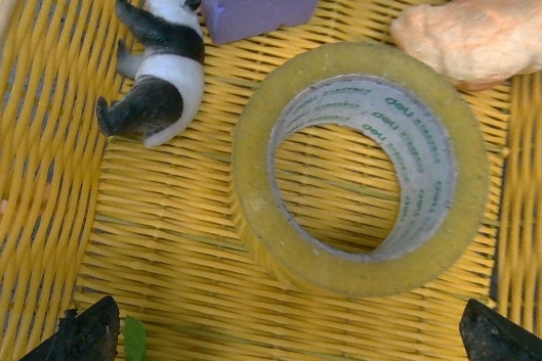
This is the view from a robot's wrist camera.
* **the tape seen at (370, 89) L/R of the fingertips:** Right.
* **the tape offset above or below gripper aim (wrist camera):** Up 3.4 centimetres.
* **end effector approach distance the basket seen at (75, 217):** 9.2 centimetres.
* **the basket left-right relation to gripper:** Left.
* **jaw tips to the tape forward along the tool axis:** 11.0 centimetres.
